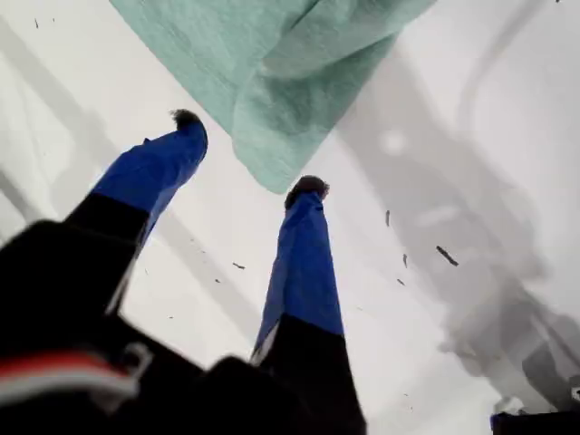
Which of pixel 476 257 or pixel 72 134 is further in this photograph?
pixel 72 134

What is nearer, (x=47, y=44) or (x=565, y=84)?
(x=565, y=84)

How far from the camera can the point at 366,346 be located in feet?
1.037

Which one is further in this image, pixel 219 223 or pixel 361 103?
pixel 219 223

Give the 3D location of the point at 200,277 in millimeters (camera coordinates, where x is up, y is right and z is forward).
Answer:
(-49, -71, 366)

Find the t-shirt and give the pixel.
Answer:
[272, 82]

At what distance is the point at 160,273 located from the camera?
386mm

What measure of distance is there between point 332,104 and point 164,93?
125 millimetres

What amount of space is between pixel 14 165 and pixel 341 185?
1.042 ft

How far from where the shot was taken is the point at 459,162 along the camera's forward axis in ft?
0.757

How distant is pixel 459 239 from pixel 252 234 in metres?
0.141

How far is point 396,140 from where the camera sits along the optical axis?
0.241m

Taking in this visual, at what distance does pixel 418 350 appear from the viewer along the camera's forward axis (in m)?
0.297

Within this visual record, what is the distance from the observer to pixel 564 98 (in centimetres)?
19.9

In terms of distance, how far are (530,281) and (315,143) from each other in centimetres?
14.0

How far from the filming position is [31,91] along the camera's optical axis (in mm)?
361

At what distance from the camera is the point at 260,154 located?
0.281 meters

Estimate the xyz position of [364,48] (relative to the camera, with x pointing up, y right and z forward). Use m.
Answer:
(0.085, 0.039, 0.225)
